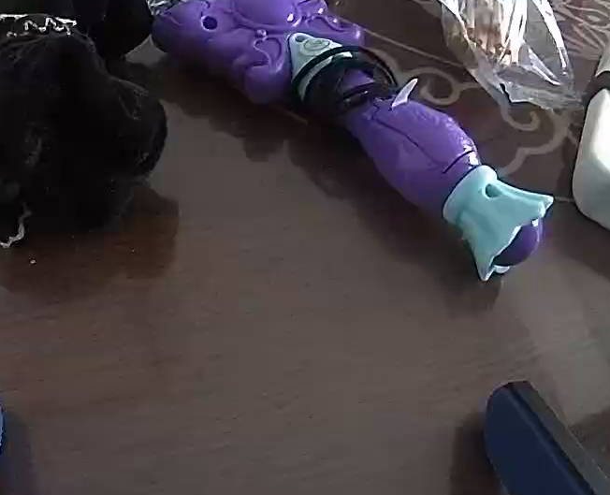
the spot at pixel (305, 139) z-depth (cm):
15.8
the spot at pixel (38, 222) compared to the spot at pixel (238, 62), nearer:
spot at pixel (38, 222)
the spot at pixel (366, 319) distance from viewpoint (cm):
12.9
the spot at pixel (44, 34) observed depth (cm):
12.5
distance from the spot at pixel (44, 34) to the spot at pixel (238, 62) (cm):
5.3
measured depth of the spot at pixel (395, 386) (cm):
12.1
